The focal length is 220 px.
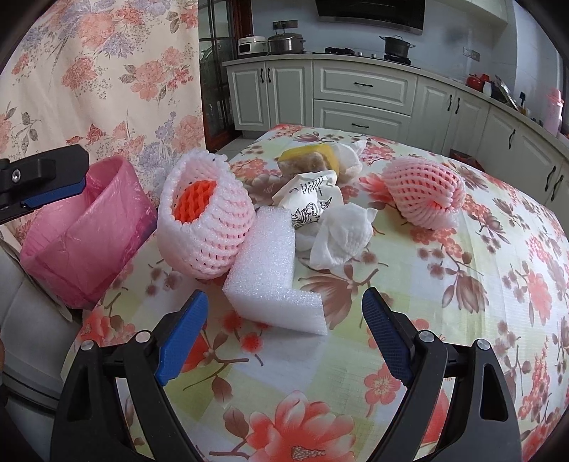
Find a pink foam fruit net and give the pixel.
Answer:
(206, 220)

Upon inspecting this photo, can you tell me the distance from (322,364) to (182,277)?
0.150m

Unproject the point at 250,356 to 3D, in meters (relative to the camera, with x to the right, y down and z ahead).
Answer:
(-0.026, 0.091, 0.145)

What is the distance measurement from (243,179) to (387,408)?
314 mm

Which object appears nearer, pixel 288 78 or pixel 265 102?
pixel 288 78

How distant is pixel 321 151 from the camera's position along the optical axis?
0.225m

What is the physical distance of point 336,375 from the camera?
131mm

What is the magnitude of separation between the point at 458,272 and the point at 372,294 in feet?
0.506

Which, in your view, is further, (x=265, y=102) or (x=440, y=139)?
(x=265, y=102)

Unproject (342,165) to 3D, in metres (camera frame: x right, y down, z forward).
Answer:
(0.070, -0.086, 0.257)

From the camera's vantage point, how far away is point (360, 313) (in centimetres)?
16.2

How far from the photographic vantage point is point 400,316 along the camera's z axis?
0.083 meters

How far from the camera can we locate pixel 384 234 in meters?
0.218

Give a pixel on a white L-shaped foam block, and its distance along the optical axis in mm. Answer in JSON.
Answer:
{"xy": [274, 277], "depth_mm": 137}

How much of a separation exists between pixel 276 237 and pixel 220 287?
0.076m

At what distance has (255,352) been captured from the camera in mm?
148

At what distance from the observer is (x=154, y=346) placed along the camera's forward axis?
65mm

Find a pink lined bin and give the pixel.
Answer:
(89, 227)

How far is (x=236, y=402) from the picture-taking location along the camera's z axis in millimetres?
120

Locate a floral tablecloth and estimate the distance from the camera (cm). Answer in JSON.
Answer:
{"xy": [444, 284], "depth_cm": 16.8}

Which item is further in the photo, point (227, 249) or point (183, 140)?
point (183, 140)
